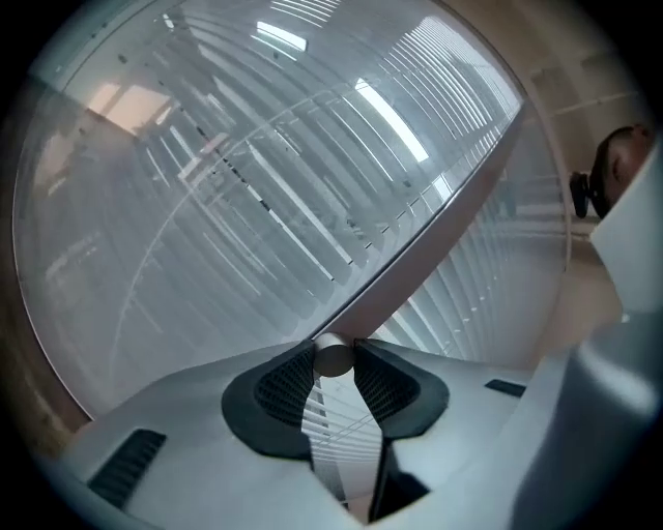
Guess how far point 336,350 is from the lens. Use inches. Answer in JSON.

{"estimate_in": 3.6}

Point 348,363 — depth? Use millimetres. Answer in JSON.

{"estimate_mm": 95}

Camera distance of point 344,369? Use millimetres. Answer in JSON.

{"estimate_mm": 95}

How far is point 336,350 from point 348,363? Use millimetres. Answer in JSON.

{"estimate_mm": 15}

